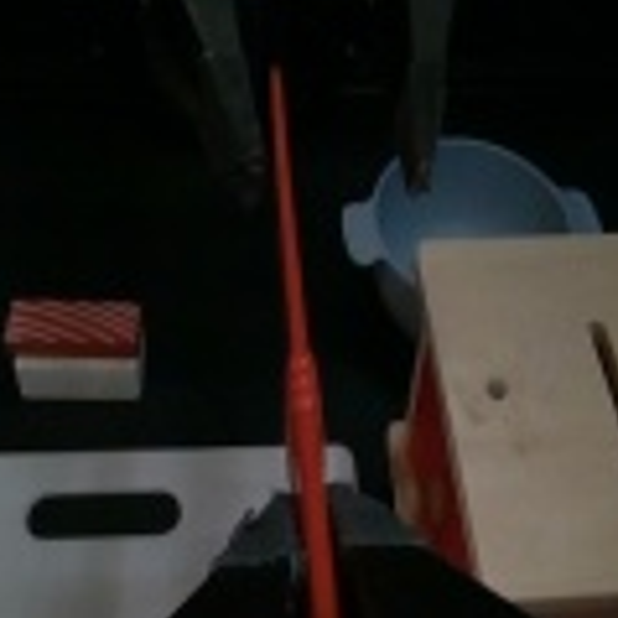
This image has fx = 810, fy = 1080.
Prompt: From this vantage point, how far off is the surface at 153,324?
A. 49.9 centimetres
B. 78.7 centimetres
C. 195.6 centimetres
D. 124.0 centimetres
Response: A.

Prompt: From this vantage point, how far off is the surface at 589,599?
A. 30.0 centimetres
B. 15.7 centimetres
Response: A.

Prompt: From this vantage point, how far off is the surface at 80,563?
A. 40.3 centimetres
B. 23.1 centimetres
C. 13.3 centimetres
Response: A.

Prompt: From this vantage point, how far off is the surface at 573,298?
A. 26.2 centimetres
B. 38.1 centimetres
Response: B.

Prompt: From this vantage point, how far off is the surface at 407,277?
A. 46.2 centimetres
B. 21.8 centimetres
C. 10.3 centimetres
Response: A.

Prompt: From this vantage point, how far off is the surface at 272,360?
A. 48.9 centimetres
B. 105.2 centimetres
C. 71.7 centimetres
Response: A.

